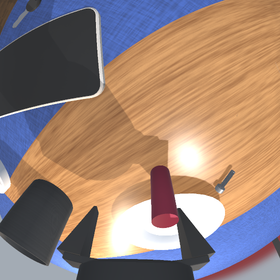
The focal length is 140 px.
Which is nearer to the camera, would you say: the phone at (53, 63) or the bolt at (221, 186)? phone
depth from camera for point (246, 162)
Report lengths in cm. 13.0
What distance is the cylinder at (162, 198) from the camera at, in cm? 9.5
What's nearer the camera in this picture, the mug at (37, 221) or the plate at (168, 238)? mug
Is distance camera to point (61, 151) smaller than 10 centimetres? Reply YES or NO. NO
